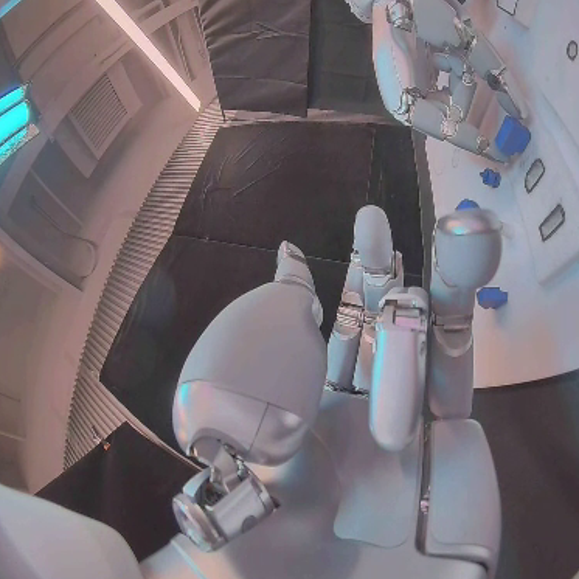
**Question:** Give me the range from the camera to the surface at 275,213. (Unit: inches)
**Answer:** 38.2 inches

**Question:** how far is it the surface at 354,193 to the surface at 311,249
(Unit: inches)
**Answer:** 11.7 inches

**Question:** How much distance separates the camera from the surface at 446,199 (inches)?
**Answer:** 9.5 inches

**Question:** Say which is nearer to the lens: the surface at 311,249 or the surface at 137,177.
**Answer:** the surface at 311,249

